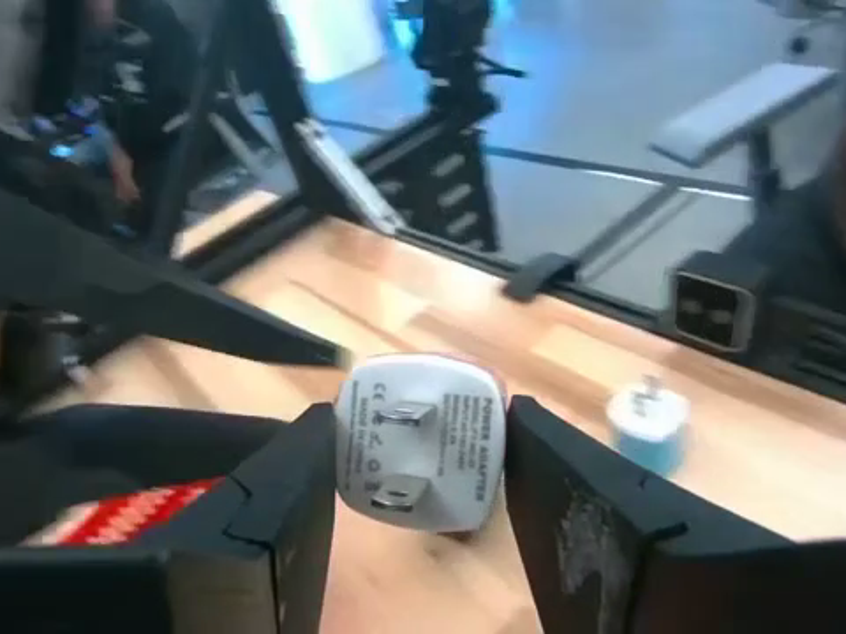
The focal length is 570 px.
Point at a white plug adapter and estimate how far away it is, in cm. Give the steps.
Position in the image: (418, 439)
Edge pixels: (416, 528), (423, 354)
Size in pixels = √((423 - 416)² + (528 - 354)²) = 174 px
Physical size ≈ 2.9 cm
Distance = focal length × physical size / size in pixels = 570 × 2.9 / 174 = 9.5 cm
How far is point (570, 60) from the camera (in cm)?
327.5
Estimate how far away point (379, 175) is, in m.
0.67
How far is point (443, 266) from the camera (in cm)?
50.0
